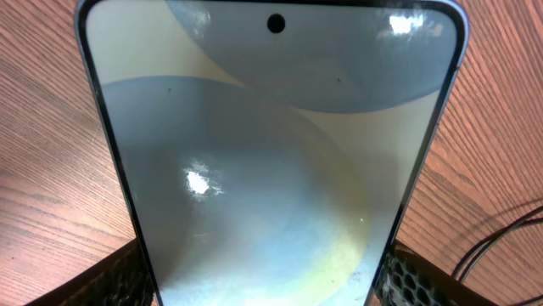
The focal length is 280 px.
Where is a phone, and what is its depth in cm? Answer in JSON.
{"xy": [270, 100], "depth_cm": 6.1}
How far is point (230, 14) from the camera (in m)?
0.053
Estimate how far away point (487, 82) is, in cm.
22.0
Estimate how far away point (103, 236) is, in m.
0.274
